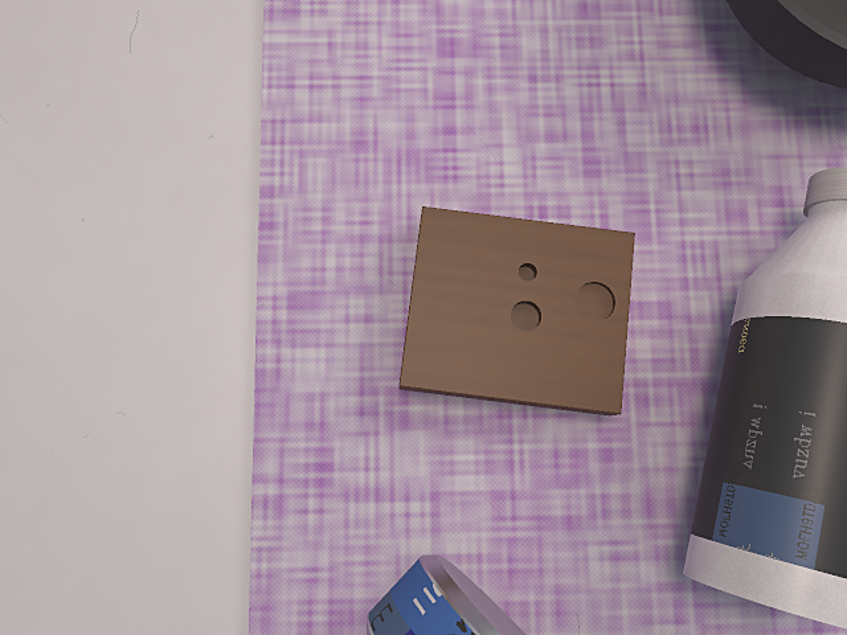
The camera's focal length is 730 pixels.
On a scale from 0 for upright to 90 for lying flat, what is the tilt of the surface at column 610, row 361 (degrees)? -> 90
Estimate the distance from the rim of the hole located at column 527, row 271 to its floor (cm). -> 0.7
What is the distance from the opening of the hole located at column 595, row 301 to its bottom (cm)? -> 0.3
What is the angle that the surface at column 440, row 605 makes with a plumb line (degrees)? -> 43
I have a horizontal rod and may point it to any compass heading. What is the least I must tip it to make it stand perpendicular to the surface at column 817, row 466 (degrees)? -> 69
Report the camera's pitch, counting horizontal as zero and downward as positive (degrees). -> 80
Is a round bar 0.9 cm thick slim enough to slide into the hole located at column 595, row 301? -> Yes.
